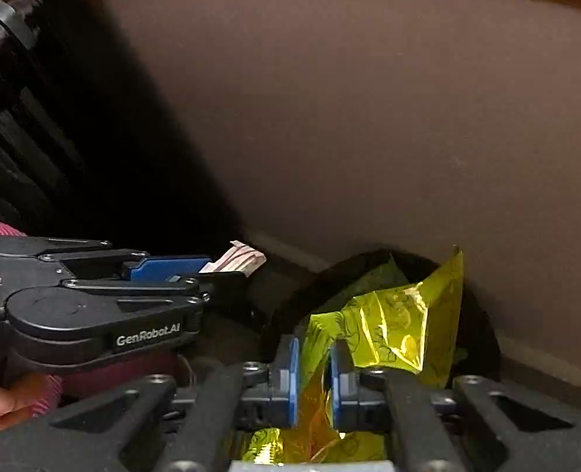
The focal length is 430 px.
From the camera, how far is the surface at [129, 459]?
Around 6 cm.

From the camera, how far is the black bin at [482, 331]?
Around 44 cm.

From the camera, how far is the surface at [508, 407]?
Around 8 cm.

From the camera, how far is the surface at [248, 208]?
Around 68 cm.

